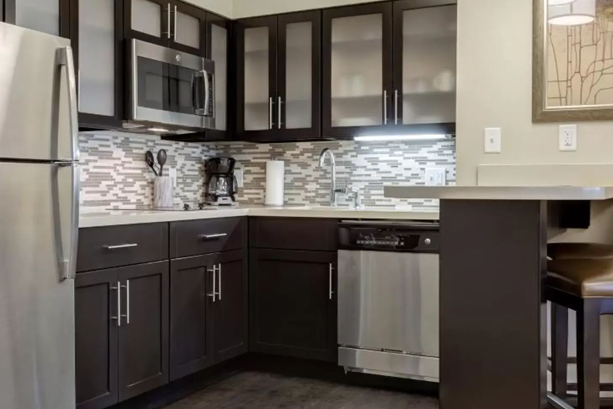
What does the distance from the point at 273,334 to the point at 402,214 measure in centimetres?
97

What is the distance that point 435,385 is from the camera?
3592mm

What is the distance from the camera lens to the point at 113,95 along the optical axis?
134 inches

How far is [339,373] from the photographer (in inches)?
152

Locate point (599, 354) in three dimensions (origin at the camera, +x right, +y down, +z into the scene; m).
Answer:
(0.86, 0.44, 2.19)

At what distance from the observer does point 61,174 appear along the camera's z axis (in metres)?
2.51

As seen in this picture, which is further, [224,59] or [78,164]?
[224,59]

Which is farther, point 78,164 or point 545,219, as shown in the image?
point 78,164

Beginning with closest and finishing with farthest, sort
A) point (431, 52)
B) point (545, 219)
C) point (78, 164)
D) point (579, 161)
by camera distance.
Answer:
point (545, 219)
point (78, 164)
point (579, 161)
point (431, 52)

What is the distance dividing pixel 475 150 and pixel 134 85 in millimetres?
1680

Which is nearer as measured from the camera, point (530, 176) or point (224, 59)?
point (530, 176)

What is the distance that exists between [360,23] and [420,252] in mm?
1381

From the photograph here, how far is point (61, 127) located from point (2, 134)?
0.86ft

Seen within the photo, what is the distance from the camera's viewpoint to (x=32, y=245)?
2.41m

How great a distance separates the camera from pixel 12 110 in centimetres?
232

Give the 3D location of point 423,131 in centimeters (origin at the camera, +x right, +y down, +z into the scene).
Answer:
(63, -39, 389)

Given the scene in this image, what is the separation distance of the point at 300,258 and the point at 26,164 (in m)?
1.76

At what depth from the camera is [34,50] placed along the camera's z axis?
2.41m

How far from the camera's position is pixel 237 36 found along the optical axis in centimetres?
441

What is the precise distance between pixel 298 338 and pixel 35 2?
210 centimetres

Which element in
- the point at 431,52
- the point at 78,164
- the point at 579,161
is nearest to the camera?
the point at 78,164

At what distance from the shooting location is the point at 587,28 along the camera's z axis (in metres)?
3.23

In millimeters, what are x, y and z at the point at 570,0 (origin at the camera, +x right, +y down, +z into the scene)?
(1183, -922, 3259)
